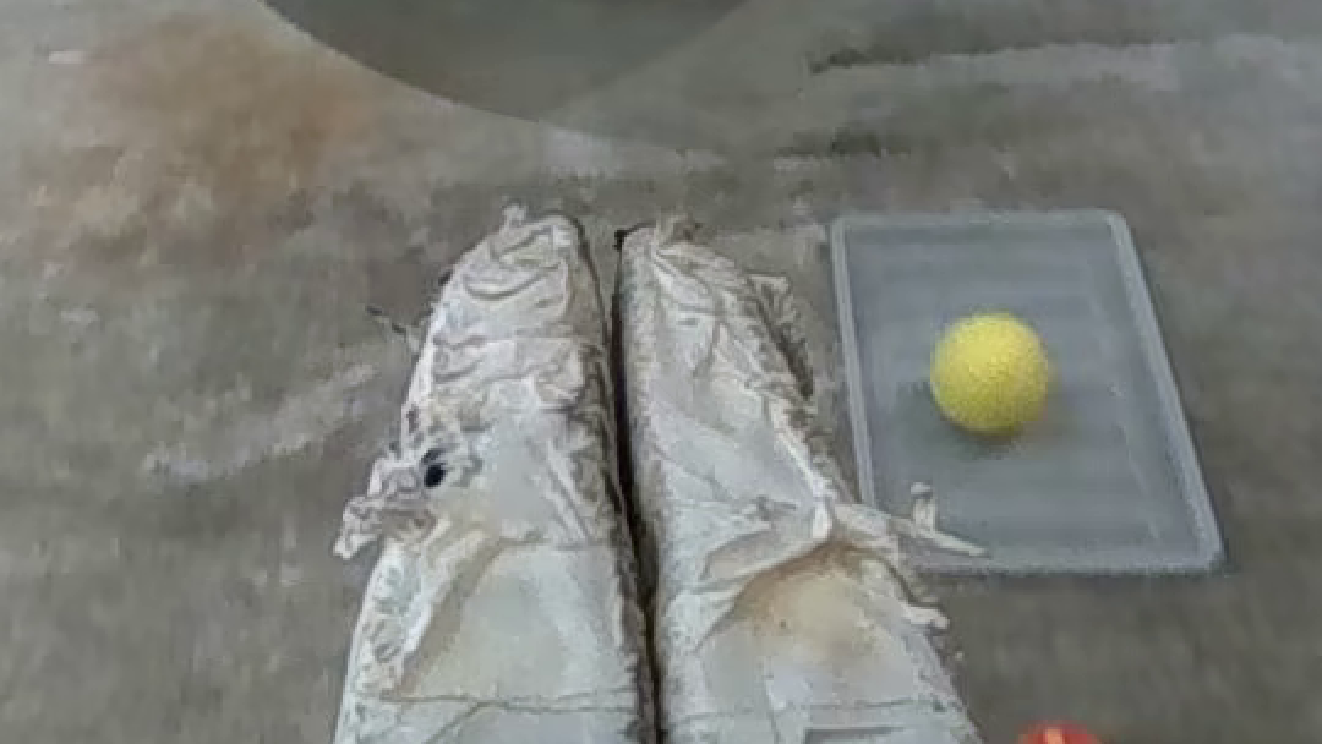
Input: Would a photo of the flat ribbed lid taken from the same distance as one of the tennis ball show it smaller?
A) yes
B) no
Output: B
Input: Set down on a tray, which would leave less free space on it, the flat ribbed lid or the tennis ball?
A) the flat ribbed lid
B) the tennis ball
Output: A
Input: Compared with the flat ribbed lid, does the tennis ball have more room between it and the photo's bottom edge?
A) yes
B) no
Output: A
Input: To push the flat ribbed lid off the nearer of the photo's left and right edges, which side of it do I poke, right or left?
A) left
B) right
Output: A
